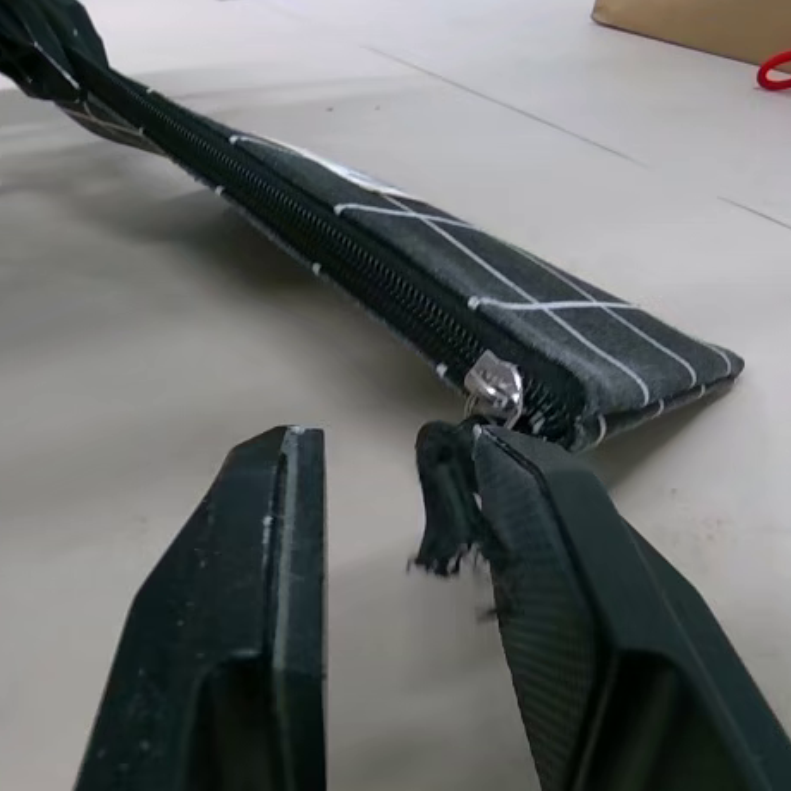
the metal slider aperture needed = 0.011 m.
the metal slider depth from viewpoint = 0.123 m.
